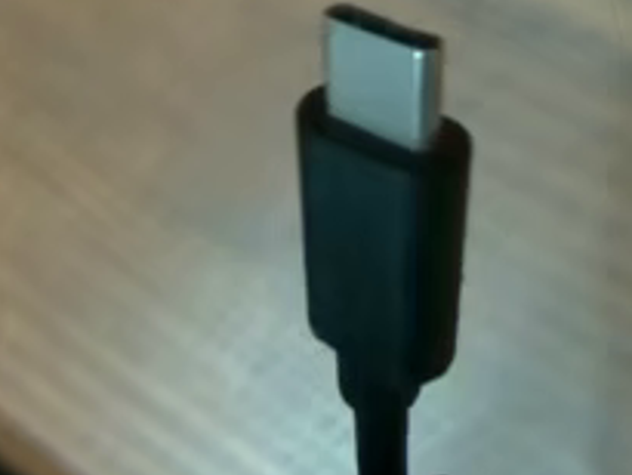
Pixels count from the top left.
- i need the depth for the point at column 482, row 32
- Roughly 19 centimetres from the viewpoint.
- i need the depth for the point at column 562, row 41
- Roughly 19 centimetres from the viewpoint.
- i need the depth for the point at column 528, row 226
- Roughly 20 centimetres from the viewpoint.
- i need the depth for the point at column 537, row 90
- Roughly 19 centimetres from the viewpoint.
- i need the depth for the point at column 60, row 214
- Roughly 24 centimetres from the viewpoint.
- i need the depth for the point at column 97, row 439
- Roughly 25 centimetres from the viewpoint.
